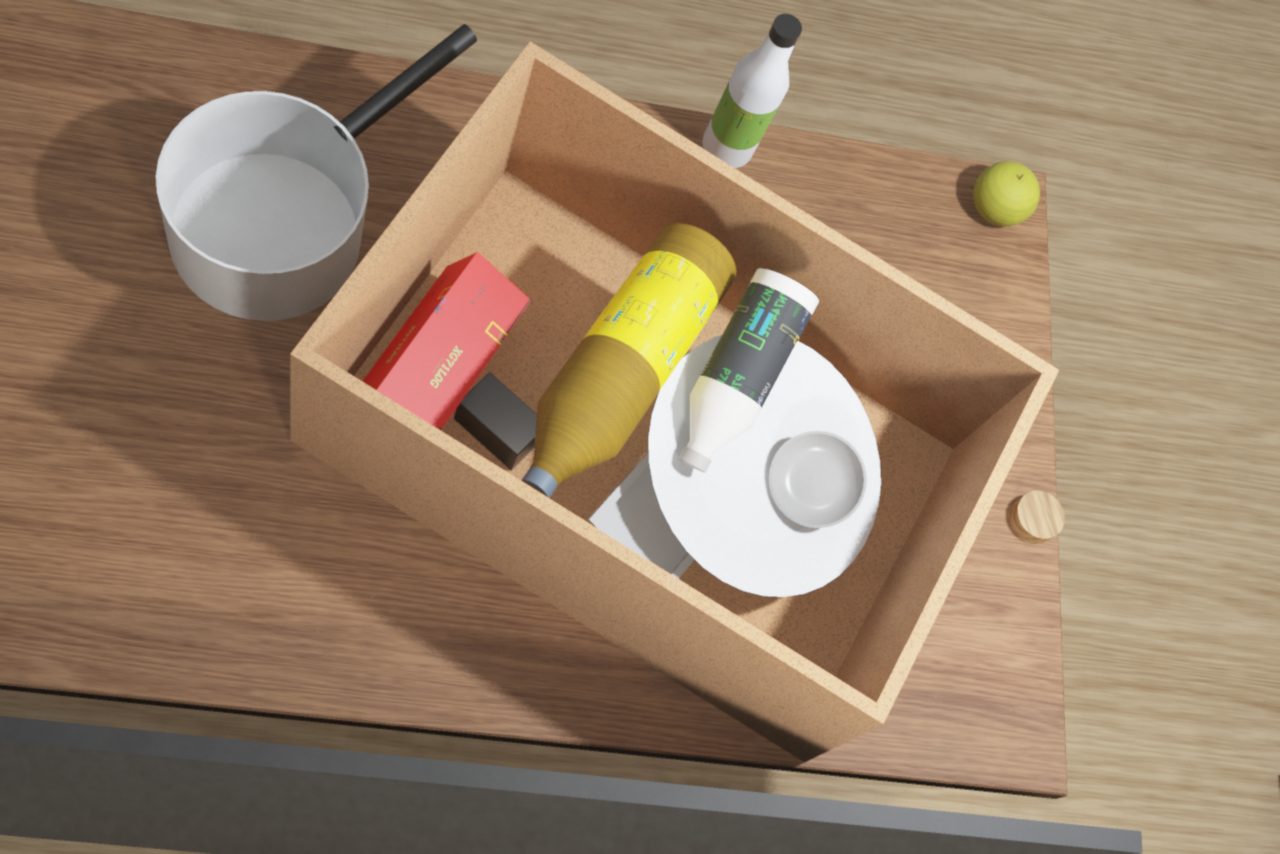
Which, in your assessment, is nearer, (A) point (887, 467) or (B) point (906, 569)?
(B) point (906, 569)

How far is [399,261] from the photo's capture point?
1454 mm

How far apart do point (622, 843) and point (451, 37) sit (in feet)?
2.808

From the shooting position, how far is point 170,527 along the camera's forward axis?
147.7 cm

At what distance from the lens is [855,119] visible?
2.677m

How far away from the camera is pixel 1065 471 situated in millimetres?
2519

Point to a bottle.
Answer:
(752,95)

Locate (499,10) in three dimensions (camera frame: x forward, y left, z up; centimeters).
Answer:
(260.3, 23.6, 70.1)

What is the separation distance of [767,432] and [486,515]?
1.013 ft

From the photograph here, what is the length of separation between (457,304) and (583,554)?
0.309 metres

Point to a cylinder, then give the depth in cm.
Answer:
[1037,517], 165.2 cm

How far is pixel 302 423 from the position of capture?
1.468 m

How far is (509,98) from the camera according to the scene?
1.488 metres

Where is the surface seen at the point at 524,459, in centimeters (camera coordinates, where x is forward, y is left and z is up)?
(157.3, 11.7, -3.3)

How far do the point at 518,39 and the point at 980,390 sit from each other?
1.317 metres

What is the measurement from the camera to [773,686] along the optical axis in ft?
4.563

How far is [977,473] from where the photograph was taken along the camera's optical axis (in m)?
1.492

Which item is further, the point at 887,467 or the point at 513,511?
the point at 887,467

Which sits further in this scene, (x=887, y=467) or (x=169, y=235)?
(x=887, y=467)
